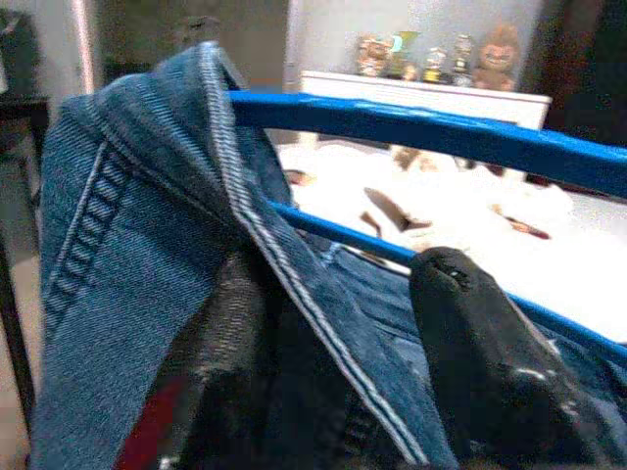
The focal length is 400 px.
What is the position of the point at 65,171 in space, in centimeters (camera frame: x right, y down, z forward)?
(-6.5, -1.6, 10.2)

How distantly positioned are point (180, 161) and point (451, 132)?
5.8 centimetres

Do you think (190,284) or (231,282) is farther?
(190,284)

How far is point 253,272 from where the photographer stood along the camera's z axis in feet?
0.26

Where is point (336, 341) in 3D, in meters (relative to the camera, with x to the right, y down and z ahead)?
(0.004, 0.019, 0.071)

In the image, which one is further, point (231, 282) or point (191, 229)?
point (191, 229)

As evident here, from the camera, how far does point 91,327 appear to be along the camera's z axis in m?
0.10

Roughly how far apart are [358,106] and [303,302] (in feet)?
0.12

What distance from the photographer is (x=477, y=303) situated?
0.233 feet

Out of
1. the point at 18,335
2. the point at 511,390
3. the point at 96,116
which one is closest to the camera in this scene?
the point at 511,390

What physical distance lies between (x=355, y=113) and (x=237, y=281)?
39mm

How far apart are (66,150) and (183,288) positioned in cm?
4.6

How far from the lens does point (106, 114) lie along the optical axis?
0.315 ft

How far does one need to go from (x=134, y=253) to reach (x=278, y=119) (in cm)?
5.5

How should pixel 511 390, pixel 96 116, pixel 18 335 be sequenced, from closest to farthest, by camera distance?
pixel 511 390, pixel 96 116, pixel 18 335

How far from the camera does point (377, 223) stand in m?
0.34

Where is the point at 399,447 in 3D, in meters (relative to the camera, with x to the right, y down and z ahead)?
(0.015, 0.038, 0.072)

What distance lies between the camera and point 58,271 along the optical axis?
0.11m

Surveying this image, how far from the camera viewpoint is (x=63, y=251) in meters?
0.10

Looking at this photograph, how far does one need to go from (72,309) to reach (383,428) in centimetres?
8.6

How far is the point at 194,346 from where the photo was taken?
6.1 centimetres

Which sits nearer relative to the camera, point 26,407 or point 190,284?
point 190,284

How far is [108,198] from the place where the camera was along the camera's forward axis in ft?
0.34
